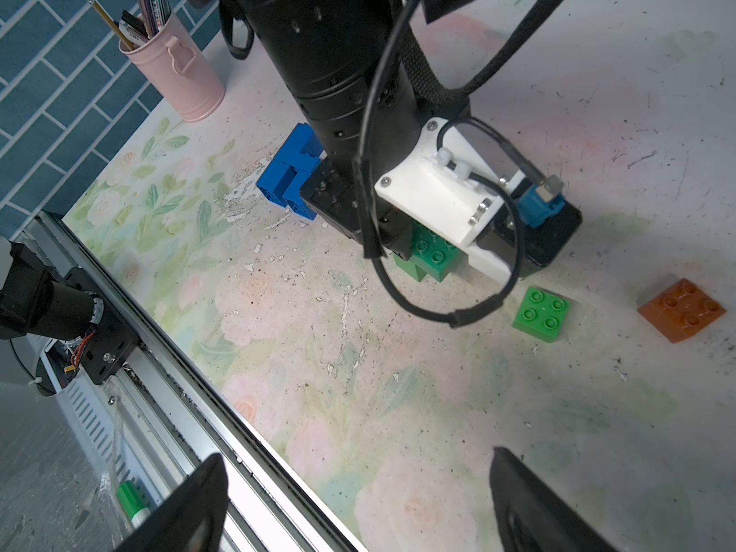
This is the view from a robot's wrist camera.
[INFO] point (x=416, y=199) camera distance: 0.171 metres
[INFO] farther object (point (x=247, y=202) | point (x=507, y=212)): point (x=247, y=202)
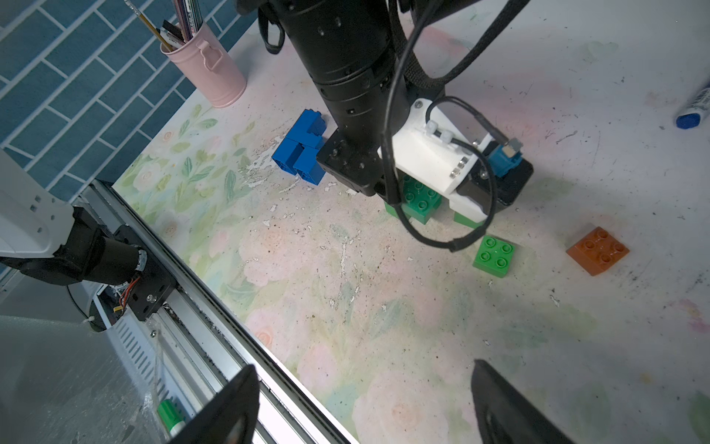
[INFO] point (x=117, y=126) camera distance: 0.555 metres
[INFO] farther object (point (x=635, y=86) | point (x=616, y=252)): point (x=635, y=86)
